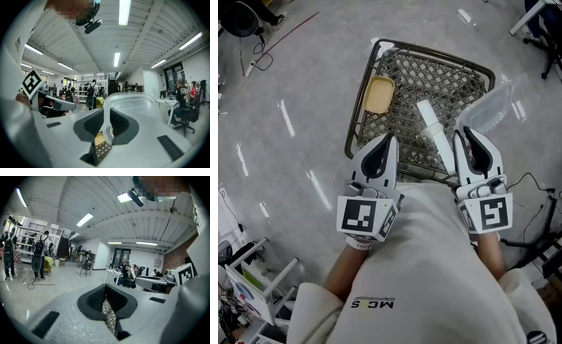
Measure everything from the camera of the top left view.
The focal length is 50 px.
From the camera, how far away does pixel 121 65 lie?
136.42 inches

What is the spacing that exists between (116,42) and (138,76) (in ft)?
10.180

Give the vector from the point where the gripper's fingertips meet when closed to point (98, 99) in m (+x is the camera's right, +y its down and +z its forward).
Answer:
(-0.401, 0.725, 2.188)

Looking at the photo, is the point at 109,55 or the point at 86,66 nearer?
the point at 109,55

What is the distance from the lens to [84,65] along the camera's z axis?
3296 mm

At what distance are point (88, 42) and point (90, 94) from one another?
2.107m

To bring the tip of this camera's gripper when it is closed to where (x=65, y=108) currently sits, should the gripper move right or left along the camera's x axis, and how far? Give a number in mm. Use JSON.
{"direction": "left", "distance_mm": 121}

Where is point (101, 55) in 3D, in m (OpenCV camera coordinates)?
(-0.272, -1.443, 2.389)

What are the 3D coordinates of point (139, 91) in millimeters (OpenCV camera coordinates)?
(2470, 579, 3346)

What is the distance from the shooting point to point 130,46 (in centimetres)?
165.4

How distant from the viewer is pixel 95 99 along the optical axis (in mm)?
2185

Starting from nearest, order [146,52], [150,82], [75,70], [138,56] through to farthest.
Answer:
[146,52] < [138,56] < [150,82] < [75,70]

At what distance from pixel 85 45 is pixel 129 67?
3326mm

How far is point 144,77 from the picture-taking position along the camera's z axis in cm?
294.2

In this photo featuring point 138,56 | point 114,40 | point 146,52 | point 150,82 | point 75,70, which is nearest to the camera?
point 114,40

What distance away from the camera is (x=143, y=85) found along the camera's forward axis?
2.978 meters

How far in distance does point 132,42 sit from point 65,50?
9.465 feet

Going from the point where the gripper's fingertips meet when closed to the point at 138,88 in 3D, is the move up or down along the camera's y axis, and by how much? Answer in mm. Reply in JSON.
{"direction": "down", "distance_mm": 331}

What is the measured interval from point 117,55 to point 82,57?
188.1 centimetres

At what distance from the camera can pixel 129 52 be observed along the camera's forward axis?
2.048 m

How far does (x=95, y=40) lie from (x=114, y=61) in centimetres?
124.8

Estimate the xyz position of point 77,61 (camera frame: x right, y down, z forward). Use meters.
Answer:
(-1.801, -1.372, 2.690)

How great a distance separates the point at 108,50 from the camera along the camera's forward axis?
1.973 meters

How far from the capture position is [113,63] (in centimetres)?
314.3

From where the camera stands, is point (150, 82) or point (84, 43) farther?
point (150, 82)

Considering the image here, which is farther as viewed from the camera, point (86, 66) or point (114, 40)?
point (86, 66)

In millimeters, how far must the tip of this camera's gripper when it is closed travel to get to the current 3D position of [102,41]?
2146
